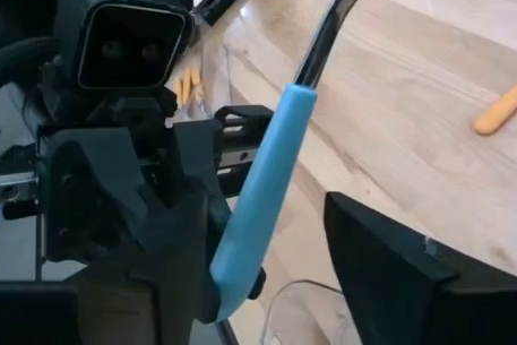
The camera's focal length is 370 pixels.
Which way is the blue-handled spoon @ x=264, y=181 from the hand, and how far along each of the hand's axes in centimeters? Use signs: + is left and down and forward.
=> [0.0, -0.6, 0.4]
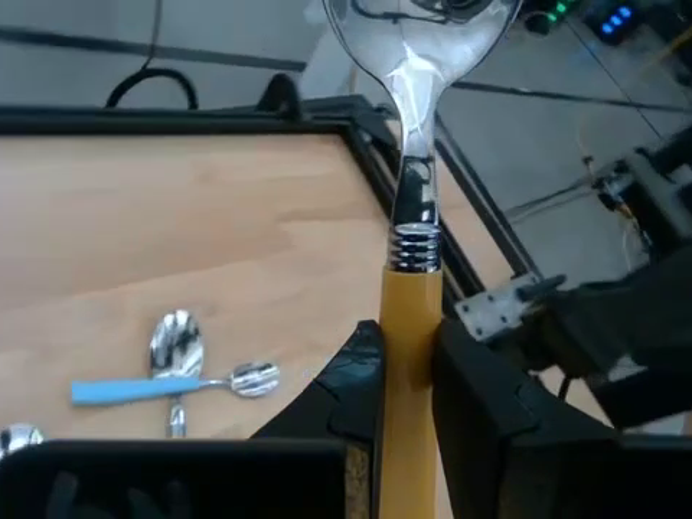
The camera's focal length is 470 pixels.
Which way is the orange-handled spoon @ x=410, y=216 from the hand, and how far along each of the hand's axes in centimeters? Use signs: + is left and down and forward.
=> [-0.2, -3.2, -0.4]
